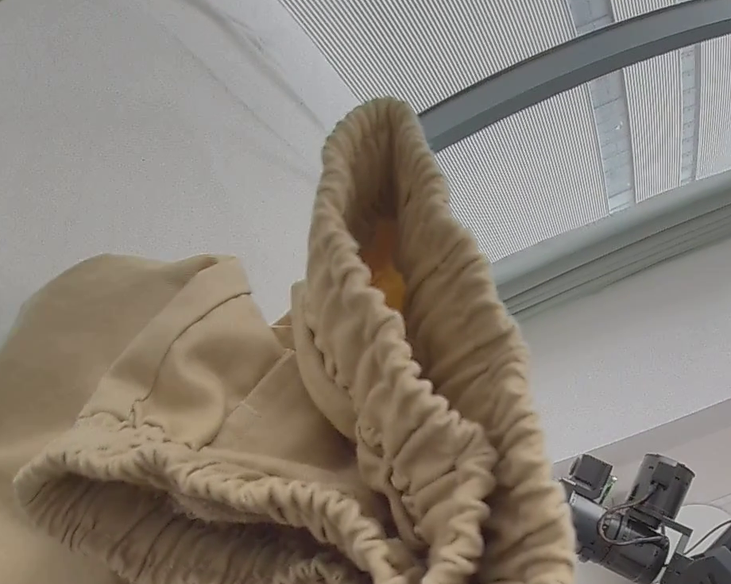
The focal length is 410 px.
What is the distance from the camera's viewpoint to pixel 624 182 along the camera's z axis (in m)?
1.579

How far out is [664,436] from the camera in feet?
5.261

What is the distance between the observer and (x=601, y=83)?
1258 mm

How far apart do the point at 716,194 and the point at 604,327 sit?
822 millimetres

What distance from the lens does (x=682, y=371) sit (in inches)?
60.57

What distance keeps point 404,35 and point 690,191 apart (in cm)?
133.7

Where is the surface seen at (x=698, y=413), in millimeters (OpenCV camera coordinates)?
(1528, 477, 1460)

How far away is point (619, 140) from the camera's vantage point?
1.432 metres

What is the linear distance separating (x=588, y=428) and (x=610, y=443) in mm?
131

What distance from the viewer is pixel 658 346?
1.642 m

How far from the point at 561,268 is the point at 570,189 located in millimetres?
375

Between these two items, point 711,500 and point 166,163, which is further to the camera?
point 711,500

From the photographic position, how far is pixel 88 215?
0.243m

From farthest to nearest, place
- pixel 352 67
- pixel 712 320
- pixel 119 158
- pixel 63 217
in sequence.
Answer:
pixel 712 320
pixel 352 67
pixel 119 158
pixel 63 217

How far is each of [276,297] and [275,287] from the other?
10 mm

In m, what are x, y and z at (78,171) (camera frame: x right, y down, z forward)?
(-0.187, -0.087, 0.249)

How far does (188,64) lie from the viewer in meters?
0.421

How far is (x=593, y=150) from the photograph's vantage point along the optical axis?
1.464 meters

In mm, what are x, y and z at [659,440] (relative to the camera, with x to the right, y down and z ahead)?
(1469, 678, 1637)

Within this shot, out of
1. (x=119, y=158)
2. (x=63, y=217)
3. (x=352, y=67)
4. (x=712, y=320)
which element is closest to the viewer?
(x=63, y=217)

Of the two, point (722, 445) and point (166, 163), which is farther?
point (722, 445)

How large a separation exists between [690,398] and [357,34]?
1.942 m

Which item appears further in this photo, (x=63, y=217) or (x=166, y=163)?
(x=166, y=163)
